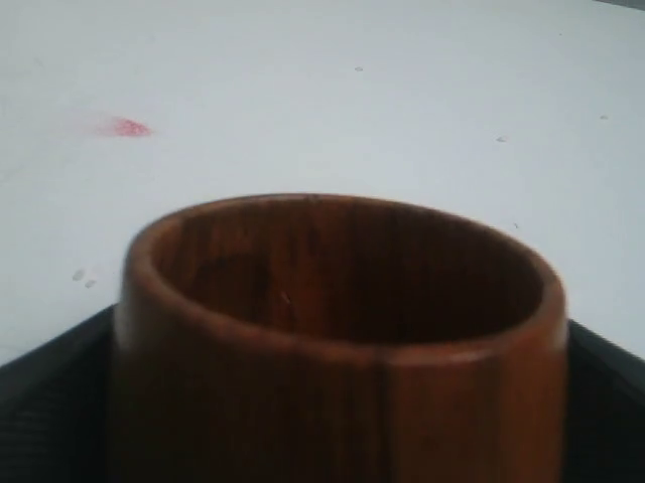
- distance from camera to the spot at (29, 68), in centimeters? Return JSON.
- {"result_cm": 24.5}
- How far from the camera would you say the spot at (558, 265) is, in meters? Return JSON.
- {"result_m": 0.199}
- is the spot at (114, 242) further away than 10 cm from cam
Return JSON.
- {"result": true}
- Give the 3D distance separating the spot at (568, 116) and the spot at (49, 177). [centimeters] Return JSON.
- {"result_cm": 26.3}
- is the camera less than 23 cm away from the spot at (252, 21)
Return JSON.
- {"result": false}
